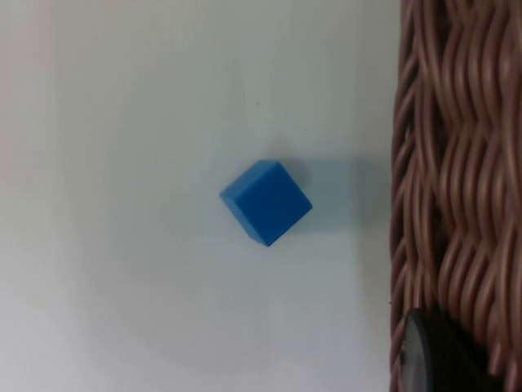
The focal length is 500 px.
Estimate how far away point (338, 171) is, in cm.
27.9
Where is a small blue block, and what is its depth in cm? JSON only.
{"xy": [265, 202], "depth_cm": 24.2}
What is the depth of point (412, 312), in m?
0.113
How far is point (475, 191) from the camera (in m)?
0.107
